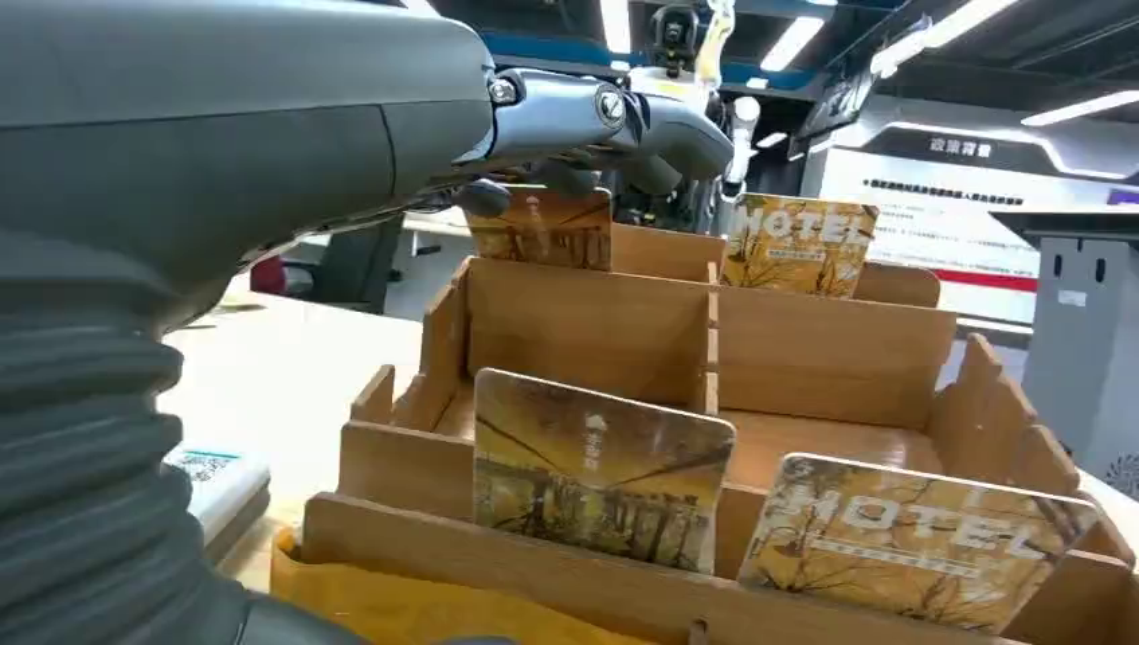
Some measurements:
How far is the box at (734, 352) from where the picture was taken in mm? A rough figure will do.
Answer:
222 millimeters
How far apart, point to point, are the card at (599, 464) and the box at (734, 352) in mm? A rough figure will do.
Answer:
120 millimeters
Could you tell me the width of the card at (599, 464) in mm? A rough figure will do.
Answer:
51 millimeters
